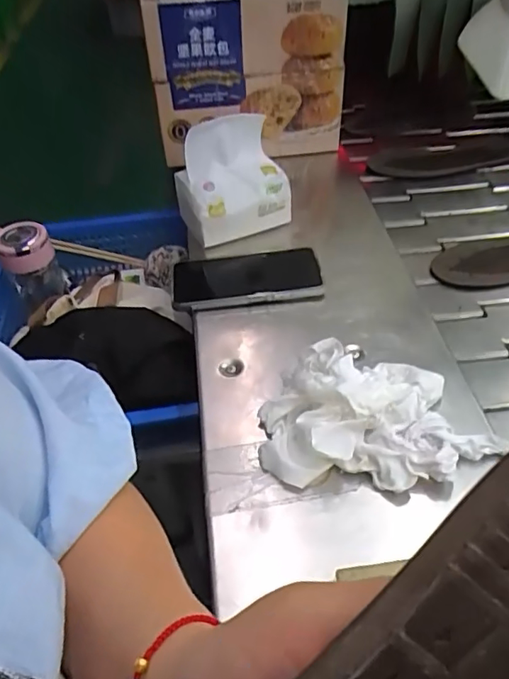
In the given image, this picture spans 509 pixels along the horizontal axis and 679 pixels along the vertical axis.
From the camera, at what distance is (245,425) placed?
47.1cm

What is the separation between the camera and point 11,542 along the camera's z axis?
0.712 ft

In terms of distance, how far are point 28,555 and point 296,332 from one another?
1.218 feet

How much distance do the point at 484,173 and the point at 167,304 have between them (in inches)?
21.94

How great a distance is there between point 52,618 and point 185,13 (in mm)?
677

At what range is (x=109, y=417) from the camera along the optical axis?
1.071 feet

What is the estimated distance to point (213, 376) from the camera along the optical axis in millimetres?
515

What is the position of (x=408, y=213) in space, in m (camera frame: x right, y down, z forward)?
(0.227, -0.185, 0.786)

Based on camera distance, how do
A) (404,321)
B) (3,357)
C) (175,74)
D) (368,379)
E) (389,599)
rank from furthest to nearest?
(175,74) → (404,321) → (368,379) → (3,357) → (389,599)

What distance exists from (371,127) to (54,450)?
88.0 cm

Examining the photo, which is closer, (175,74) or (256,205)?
(256,205)

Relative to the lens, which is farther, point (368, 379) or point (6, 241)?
point (6, 241)

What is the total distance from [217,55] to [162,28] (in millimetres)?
76

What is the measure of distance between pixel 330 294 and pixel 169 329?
187 mm

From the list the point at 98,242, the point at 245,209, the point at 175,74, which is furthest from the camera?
the point at 98,242

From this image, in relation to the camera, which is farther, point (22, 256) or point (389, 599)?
point (22, 256)

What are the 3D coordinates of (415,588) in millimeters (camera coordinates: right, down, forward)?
(35, 55, 117)

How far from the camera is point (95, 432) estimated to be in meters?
0.306

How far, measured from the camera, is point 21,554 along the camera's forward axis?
21.9 cm

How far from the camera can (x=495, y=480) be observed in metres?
0.110

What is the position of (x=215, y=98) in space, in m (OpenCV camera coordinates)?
(-0.053, -0.334, 0.737)

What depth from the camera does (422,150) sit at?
912 mm

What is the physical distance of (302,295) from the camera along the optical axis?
58.2 centimetres
